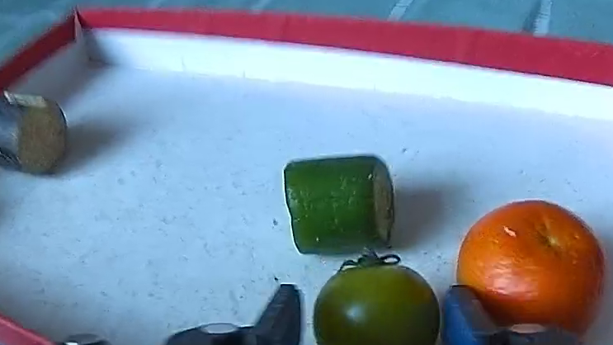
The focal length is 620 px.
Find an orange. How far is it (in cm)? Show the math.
Pixel: (528, 259)
Opposite edges: (459, 255), (604, 273)
Apparent size = sqrt((604 - 459)^2 + (273 - 255)^2) = 146 px
Physical size ≈ 4.1 cm
Depth = focal length * physical size / apparent size = 620 * 4.1 / 146 = 17.4 cm
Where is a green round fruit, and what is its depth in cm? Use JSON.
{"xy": [377, 315], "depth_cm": 13.0}
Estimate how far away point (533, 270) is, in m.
0.16
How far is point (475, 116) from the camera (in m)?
0.27
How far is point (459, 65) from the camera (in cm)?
27.3
